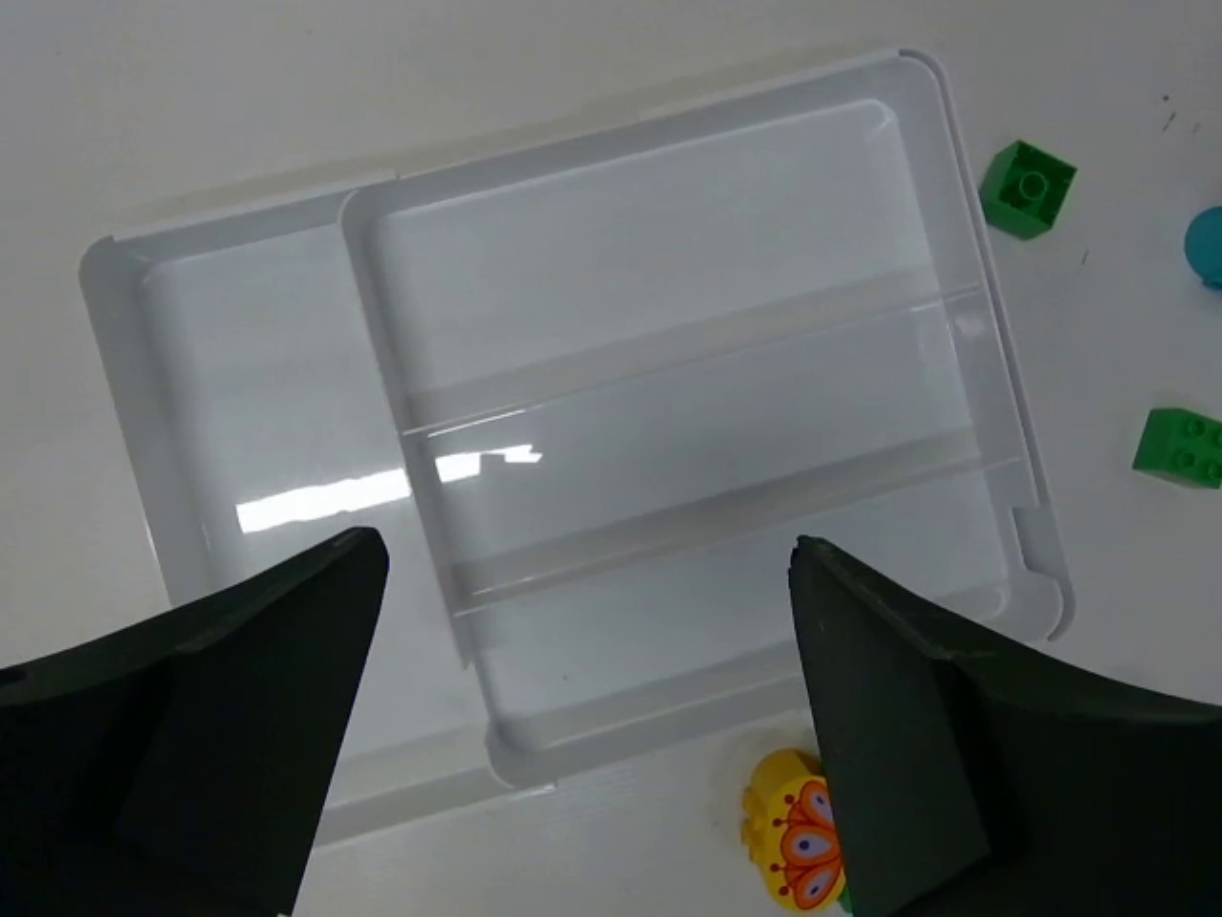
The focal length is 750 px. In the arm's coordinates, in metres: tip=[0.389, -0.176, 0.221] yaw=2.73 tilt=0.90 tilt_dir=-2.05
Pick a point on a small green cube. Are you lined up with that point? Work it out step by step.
Small green cube: at (1180, 440)
Where the gripper would land, going straight down: (562, 509)
Error right in the image ≈ 0.296 m
Error up in the image ≈ 0.034 m
Image right, in the arm's axes = (cos(yaw), sin(yaw)) = (cos(2.73), sin(2.73)) = (-0.916, 0.400)
Image up, in the arm's axes = (-sin(yaw), cos(yaw)) = (-0.400, -0.916)
Move = error right × image right + error up × image up = 0.296 × (-0.916, 0.400) + 0.034 × (-0.400, -0.916) = (-0.285, 0.087) m
Target = tip + move = (0.389, -0.176) + (-0.285, 0.087) = (0.104, -0.089) m
Length of the move = √((-0.285)² + 0.087²) = 0.298 m
Lined up (within 0.02 m)? 0.298 ≥ 0.02, so no
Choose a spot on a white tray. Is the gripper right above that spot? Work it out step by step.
White tray: at (613, 362)
Where the gripper would land, going straight down: (562, 509)
Error right in the image ≈ 0.023 m
Error up in the image ≈ 0.069 m
Image right, in the arm's axes = (cos(yaw), sin(yaw)) = (cos(2.73), sin(2.73)) = (-0.916, 0.400)
Image up, in the arm's axes = (-sin(yaw), cos(yaw)) = (-0.400, -0.916)
Move = error right × image right + error up × image up = 0.023 × (-0.916, 0.400) + 0.069 × (-0.400, -0.916) = (-0.049, -0.054) m
Target = tip + move = (0.389, -0.176) + (-0.049, -0.054) = (0.340, -0.230) m
Length of the move = √((-0.049)² + (-0.054)²) = 0.073 m
Lined up (within 0.02 m)? 0.073 ≥ 0.02, so no
